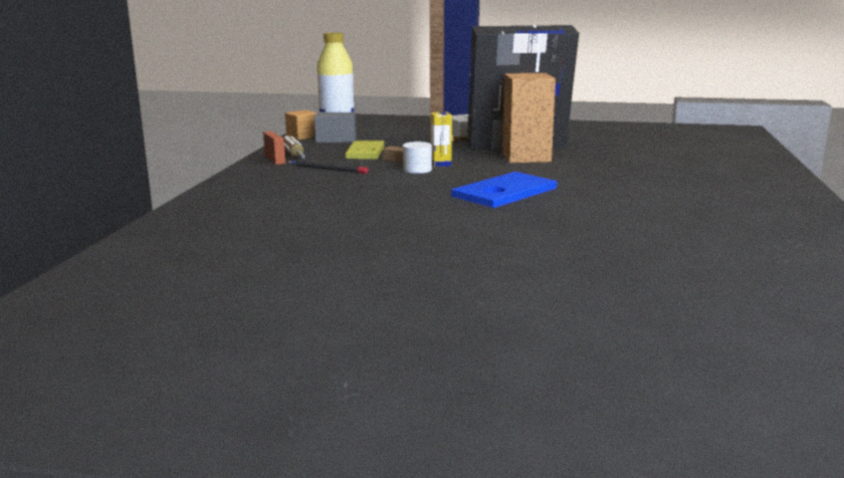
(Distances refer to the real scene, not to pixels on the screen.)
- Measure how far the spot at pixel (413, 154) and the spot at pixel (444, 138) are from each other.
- 2.0 inches
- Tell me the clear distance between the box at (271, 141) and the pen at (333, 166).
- 0.4 inches
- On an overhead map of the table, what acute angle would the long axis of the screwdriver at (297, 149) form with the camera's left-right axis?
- 69°
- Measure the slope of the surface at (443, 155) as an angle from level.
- 90°
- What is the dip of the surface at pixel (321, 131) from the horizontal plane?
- 90°
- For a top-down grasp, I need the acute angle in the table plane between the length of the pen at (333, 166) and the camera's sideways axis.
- 25°
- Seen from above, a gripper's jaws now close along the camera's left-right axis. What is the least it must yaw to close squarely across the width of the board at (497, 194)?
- 46°
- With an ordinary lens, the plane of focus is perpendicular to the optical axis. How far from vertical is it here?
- 19°
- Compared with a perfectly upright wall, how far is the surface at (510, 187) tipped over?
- 89°
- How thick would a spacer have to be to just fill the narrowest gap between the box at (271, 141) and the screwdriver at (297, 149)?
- 0.6 inches
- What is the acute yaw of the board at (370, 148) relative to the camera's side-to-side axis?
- 86°
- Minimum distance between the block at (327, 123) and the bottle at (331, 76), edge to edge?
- 1.4 inches
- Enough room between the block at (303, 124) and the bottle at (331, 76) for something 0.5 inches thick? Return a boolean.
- true
